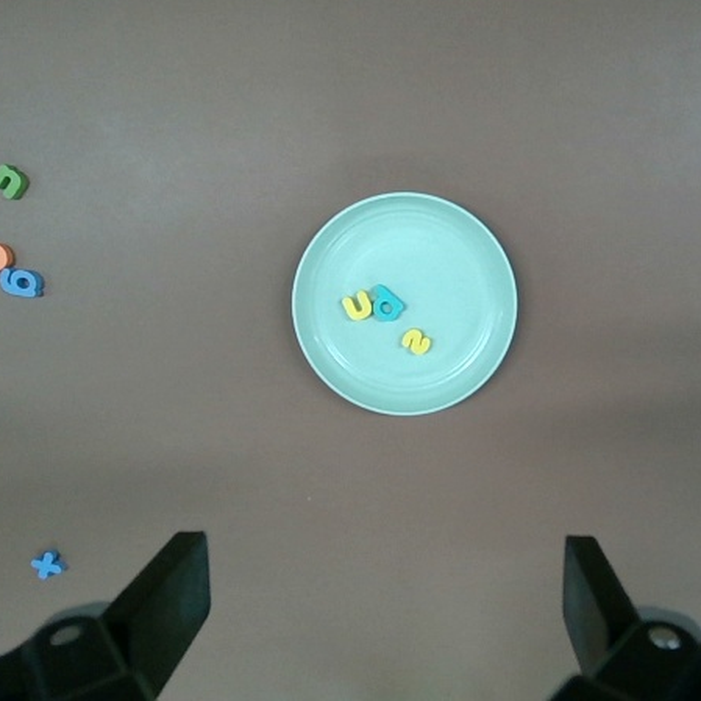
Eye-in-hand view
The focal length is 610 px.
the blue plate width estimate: 198 mm
